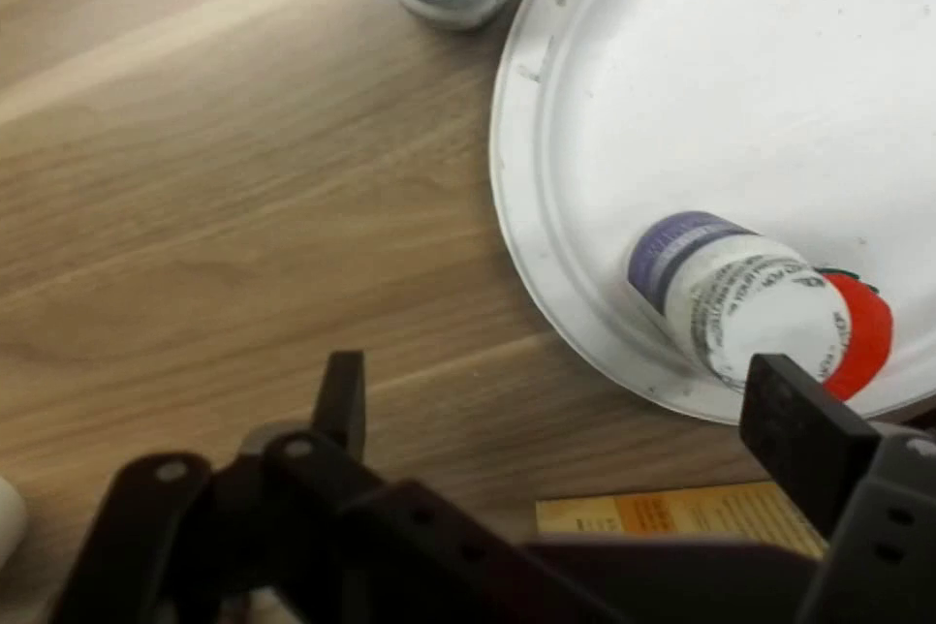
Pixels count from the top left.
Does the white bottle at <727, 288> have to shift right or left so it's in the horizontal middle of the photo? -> Left.
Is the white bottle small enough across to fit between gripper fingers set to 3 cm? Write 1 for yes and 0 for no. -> 0
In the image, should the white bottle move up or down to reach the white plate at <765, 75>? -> Up.
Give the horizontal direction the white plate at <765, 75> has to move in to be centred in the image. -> Left.
